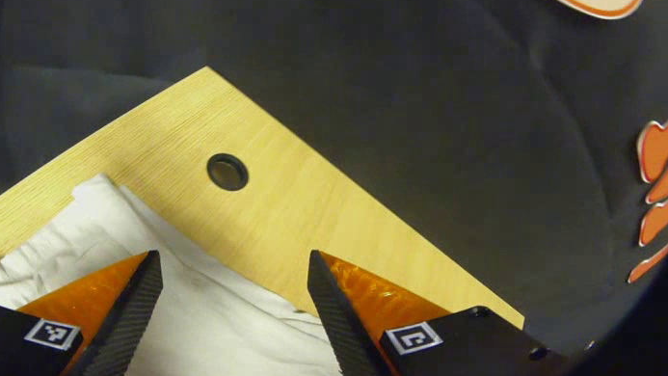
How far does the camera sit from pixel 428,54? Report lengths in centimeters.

28.1

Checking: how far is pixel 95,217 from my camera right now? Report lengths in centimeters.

24.0

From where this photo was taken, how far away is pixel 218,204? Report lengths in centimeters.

35.0

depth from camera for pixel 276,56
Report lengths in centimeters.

34.8

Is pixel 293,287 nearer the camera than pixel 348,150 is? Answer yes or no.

Yes

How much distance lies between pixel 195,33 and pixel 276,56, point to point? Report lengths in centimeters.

12.3

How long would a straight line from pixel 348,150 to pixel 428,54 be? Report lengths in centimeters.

21.0

